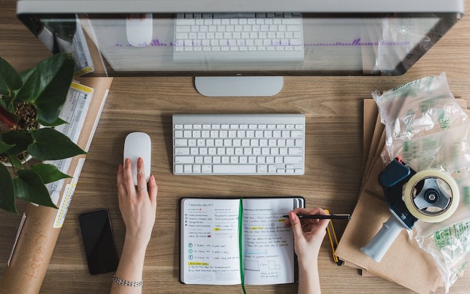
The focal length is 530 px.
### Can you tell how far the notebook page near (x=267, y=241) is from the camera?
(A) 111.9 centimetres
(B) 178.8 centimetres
(A)

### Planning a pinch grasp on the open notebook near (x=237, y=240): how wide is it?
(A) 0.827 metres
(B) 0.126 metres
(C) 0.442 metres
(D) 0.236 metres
(D)

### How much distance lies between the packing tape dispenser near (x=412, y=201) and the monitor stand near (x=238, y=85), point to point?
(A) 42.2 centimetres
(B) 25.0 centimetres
(A)

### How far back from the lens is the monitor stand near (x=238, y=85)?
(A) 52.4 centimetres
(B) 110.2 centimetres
(B)

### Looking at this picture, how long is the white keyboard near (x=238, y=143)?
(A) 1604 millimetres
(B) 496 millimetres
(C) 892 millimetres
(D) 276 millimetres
(D)

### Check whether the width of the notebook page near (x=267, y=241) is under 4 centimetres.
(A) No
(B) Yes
(A)

